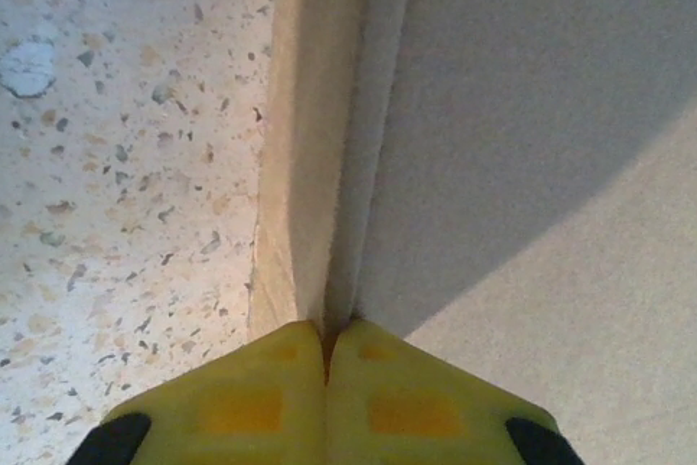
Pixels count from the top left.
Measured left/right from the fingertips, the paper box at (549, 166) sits 4 centimeters right.
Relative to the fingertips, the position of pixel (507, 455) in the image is lower.
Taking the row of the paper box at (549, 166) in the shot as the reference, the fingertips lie below it.
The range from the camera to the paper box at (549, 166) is 10 centimeters.
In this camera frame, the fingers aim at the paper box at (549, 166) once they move up.
